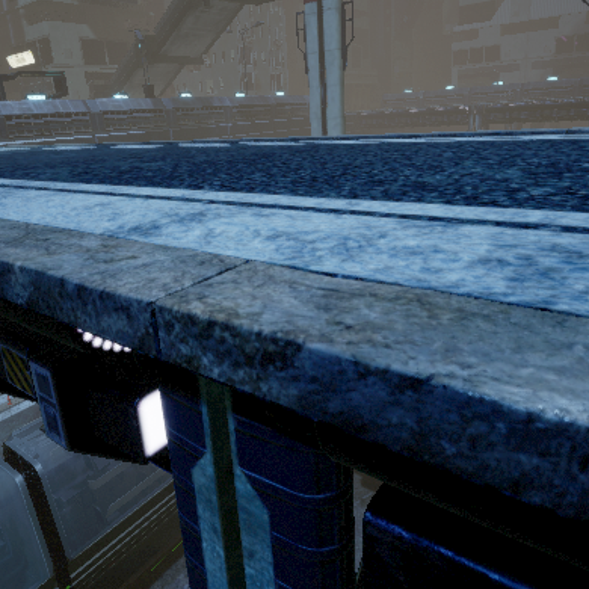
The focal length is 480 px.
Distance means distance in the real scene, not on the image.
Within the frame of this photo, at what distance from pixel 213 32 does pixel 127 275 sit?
135 feet

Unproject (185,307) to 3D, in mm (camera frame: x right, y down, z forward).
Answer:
(-189, 20, 828)

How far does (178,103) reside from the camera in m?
34.3

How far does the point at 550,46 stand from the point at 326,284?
302 feet

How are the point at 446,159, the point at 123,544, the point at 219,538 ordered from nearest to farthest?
the point at 219,538 < the point at 446,159 < the point at 123,544

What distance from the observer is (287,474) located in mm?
1854

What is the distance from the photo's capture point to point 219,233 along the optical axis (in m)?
1.49

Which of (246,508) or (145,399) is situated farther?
(145,399)

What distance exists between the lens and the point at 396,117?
51.8m

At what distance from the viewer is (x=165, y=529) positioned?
49.3 feet

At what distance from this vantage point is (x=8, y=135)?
25.2 metres

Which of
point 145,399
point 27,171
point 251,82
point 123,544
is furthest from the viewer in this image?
point 251,82

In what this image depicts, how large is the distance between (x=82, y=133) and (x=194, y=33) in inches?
513

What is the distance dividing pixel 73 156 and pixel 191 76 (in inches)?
2561

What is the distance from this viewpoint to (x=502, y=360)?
61cm

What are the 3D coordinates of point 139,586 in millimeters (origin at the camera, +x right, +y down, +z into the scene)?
(-4765, 8853, 15377)

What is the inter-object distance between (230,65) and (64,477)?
2152 inches

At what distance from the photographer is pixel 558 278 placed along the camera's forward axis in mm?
967

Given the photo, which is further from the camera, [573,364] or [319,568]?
[319,568]

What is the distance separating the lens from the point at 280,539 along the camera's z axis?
200 centimetres

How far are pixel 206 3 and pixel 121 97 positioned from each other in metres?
8.42

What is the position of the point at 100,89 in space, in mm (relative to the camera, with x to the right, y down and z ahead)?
(-16876, -17799, 40059)

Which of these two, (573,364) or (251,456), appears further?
(251,456)
